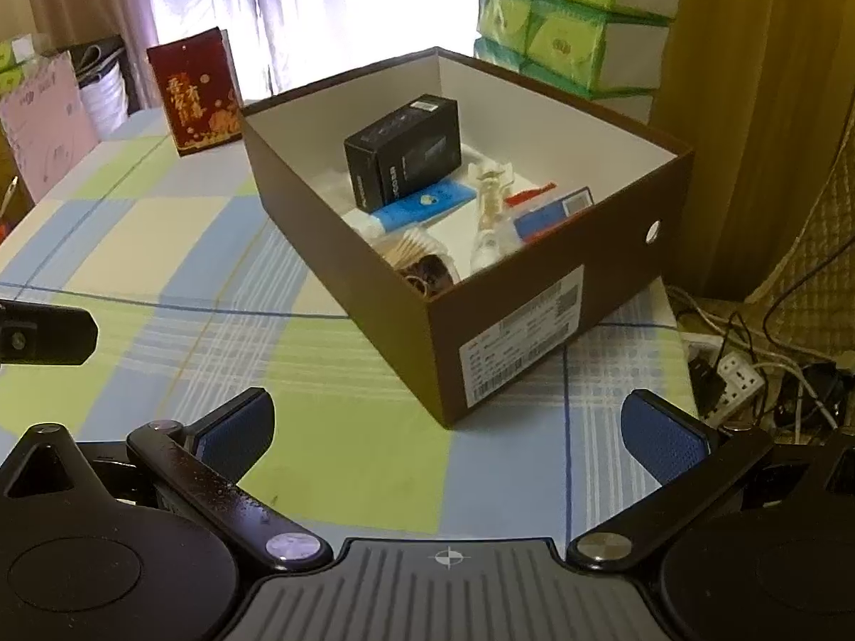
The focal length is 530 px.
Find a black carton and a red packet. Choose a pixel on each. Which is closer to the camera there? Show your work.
Black carton: at (412, 148), depth: about 48.8 cm
Red packet: at (194, 74), depth: about 57.7 cm
Comparison: 48.8 < 57.7
Closer: black carton
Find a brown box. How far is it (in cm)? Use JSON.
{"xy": [451, 350], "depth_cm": 28.4}
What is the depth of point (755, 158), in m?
0.749
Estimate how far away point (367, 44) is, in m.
1.473
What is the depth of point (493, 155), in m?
0.565
